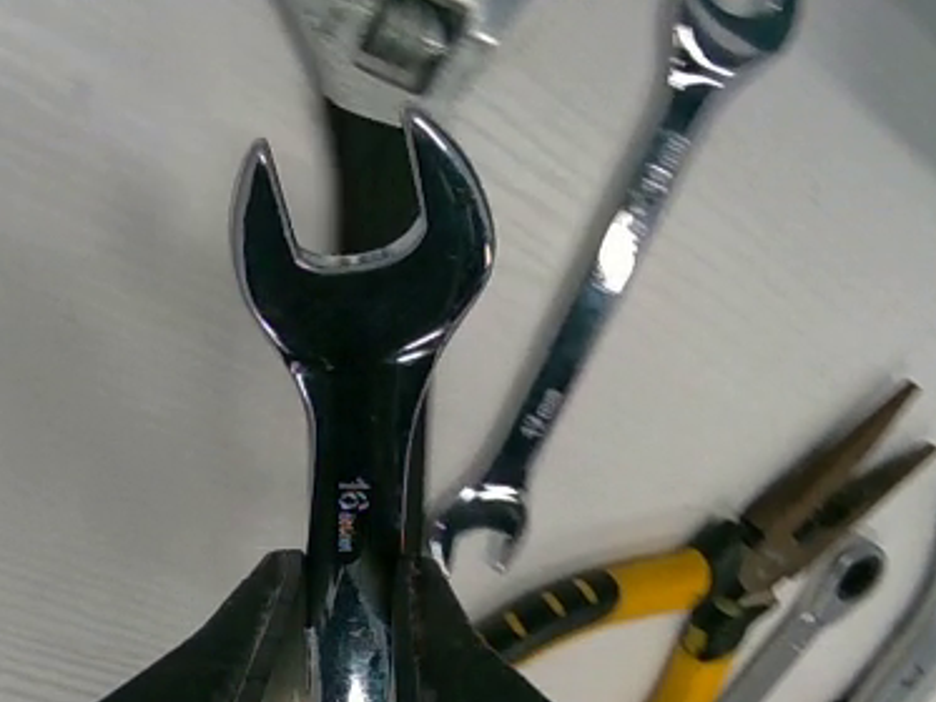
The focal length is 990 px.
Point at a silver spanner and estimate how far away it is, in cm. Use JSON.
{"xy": [718, 46], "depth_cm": 19.7}
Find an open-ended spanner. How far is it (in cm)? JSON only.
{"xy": [360, 324], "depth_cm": 12.8}
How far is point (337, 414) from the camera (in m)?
0.13
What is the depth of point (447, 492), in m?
0.23
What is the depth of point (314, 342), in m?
0.13
